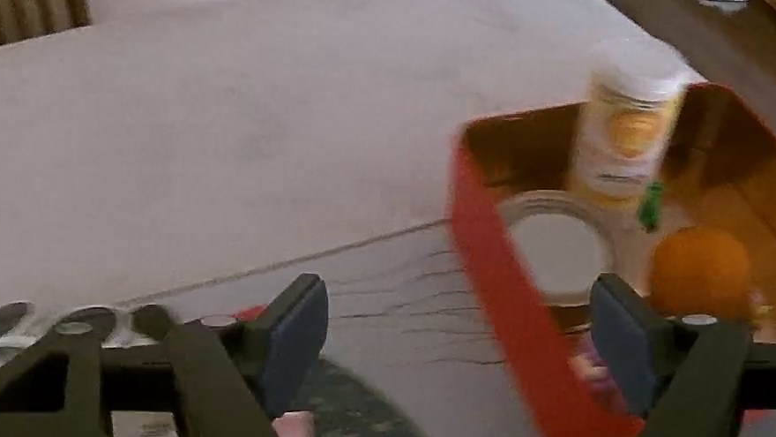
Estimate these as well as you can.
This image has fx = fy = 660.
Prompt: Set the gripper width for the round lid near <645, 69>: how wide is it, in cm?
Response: ~4.5 cm.

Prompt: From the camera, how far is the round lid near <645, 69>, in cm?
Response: ~30.2 cm.

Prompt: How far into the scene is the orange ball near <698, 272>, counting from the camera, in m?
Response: ~0.286 m.

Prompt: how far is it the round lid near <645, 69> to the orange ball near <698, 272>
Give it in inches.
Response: ~3.9 in.

